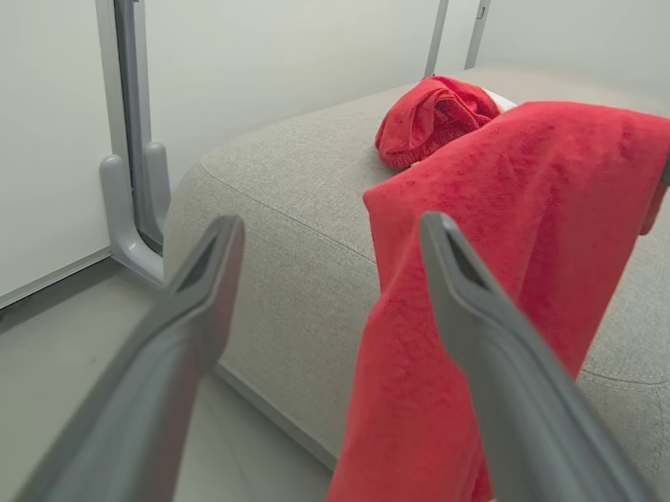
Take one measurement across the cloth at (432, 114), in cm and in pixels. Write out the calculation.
Physical span ≈ 12.0 cm
Opposite edges: (376, 146), (479, 88)
Span in the image = sqrt((479 - 376)^2 + (146 - 88)^2) = 118 px
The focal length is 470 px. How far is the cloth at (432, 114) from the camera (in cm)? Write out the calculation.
Distance from the camera = focal length * physical span / span in the image = 470 * 12.0 / 118 = 47.8 cm
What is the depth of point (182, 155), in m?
0.855
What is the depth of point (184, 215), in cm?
53.2
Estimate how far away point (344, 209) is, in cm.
44.6
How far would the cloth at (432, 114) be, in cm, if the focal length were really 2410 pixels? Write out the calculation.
Distance from the camera = focal length * physical span / span in the image = 2410 * 12.0 / 118 = 245.1 cm
